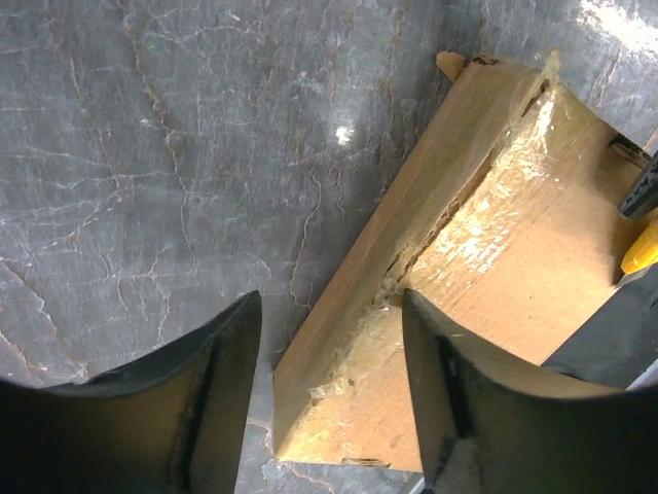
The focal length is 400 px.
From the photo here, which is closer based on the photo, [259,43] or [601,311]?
[259,43]

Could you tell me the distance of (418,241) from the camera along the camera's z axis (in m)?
0.132

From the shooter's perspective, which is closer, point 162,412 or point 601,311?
point 162,412

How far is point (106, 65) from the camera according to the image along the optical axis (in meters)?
0.128

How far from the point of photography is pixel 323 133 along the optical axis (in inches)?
6.09

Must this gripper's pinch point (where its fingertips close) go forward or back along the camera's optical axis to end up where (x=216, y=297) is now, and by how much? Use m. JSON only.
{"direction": "forward", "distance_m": 0.038}

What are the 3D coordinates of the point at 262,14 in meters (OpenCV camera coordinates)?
(-0.023, -0.075, 0.129)

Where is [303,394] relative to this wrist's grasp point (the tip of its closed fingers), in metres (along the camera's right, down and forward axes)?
(-0.012, 0.044, 0.023)

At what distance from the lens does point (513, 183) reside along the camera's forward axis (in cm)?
12.1

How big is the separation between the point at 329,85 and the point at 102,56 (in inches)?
2.93

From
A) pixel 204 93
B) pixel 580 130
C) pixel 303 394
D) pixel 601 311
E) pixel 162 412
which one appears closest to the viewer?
pixel 162 412

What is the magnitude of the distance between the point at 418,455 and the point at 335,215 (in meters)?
0.130

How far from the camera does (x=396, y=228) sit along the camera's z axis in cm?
14.7

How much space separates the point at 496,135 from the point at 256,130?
0.083 m

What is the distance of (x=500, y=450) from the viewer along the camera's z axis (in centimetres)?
6.2

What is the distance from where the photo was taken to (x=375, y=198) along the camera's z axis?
175mm

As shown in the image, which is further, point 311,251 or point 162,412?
point 311,251

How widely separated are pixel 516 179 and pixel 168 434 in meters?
0.111

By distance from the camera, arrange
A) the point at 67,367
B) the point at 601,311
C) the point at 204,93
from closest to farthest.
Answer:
the point at 204,93
the point at 67,367
the point at 601,311

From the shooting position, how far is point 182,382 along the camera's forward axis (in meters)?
0.073

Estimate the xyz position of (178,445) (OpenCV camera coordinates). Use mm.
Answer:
(-28, 35, 71)

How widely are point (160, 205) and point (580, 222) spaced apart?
0.153 metres

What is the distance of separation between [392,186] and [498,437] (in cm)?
11.8

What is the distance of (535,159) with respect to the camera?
11.7 centimetres

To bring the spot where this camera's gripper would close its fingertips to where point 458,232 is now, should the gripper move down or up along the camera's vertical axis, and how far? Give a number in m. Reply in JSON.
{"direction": "up", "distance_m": 0.024}

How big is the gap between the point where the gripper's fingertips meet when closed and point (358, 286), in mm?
14

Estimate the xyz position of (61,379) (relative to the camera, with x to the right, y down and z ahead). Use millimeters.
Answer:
(-134, 64, 196)
